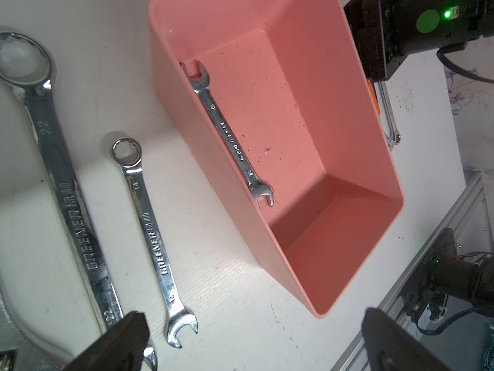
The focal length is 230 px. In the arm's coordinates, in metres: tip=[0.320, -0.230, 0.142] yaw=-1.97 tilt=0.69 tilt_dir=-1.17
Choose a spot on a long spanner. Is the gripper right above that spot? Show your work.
Long spanner: pixel (182, 317)
Spot straight below the gripper: (185, 251)
Gap right in the image ~ -0.003 m
Gap up in the image ~ -0.055 m
Image right, in the arm's axes = (cos(yaw), sin(yaw)) = (cos(-1.97), sin(-1.97)) = (-0.389, -0.921)
Image up, in the arm's axes = (-sin(yaw), cos(yaw)) = (0.921, -0.389)
Move = gap right * image right + gap up * image up = -0.003 * (-0.389, -0.921) + (-0.055) * (0.921, -0.389) = (-0.049, 0.024) m
Goal = tip + move = (0.320, -0.230) + (-0.049, 0.024) = (0.271, -0.206) m
Distance to move = sqrt((-0.049)**2 + 0.024**2) = 0.055 m
Lined up (within 0.02 m)? 0.055 >= 0.02, so no
